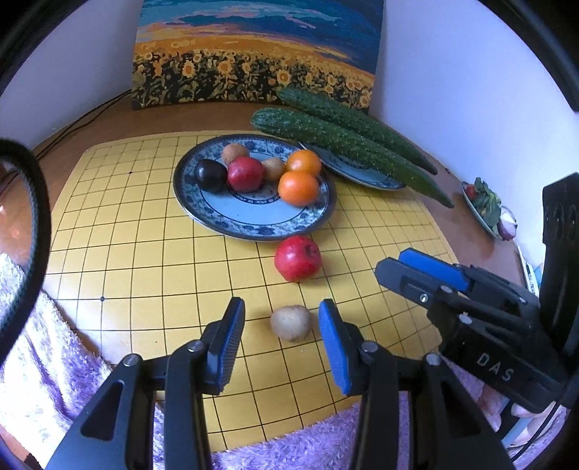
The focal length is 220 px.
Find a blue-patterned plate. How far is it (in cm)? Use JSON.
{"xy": [248, 216], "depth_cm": 17.4}
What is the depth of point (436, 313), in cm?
8.5
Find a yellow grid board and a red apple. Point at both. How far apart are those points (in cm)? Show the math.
Yellow grid board: pixel (137, 276), depth ≈ 12.8 cm
Red apple: pixel (298, 258), depth ≈ 13.5 cm
Offset in the image plane ≈ 11.0 cm
Depth offset = 13.5 − 12.8 = 0.7 cm
Total distance = √(offset in the image plane² + depth offset²) = √(11.0² + 0.7²) = 11.0 cm
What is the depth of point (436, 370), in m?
0.06
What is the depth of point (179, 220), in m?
0.16
